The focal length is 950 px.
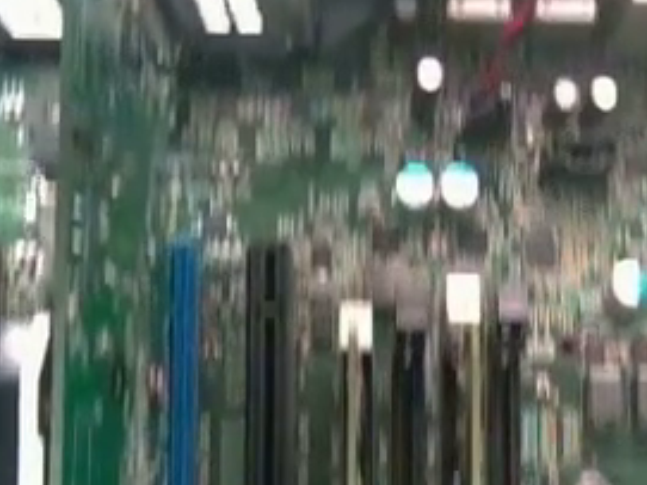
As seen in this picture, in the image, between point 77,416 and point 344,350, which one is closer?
point 77,416

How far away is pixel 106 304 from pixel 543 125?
0.346 feet

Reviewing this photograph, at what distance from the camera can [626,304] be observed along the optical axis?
194 mm

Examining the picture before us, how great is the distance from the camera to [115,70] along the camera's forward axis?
0.161 meters

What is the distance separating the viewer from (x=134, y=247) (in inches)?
6.59

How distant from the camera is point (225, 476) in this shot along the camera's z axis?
0.197 m

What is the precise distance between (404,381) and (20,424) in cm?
8.5

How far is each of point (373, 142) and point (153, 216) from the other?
2.13 inches

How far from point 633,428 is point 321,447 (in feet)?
0.219

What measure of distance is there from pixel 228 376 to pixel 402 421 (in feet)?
0.125

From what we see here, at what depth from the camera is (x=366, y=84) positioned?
21.5 cm

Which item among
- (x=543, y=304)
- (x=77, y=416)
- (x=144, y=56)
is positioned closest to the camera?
(x=77, y=416)

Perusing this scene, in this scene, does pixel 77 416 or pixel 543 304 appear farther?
pixel 543 304

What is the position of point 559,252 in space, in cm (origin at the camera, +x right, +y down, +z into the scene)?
(5.1, 0.2, 20.3)

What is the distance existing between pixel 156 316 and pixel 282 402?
0.033 m

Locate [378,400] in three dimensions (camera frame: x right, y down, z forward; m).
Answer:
(0.011, 0.033, 0.194)

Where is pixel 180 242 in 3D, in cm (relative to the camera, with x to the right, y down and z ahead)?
(-2.9, 0.1, 20.5)

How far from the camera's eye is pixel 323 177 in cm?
21.0

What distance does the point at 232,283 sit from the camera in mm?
206

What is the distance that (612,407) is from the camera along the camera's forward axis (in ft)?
0.630

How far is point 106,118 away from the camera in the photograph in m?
0.156

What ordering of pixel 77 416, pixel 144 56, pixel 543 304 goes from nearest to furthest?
1. pixel 77 416
2. pixel 144 56
3. pixel 543 304
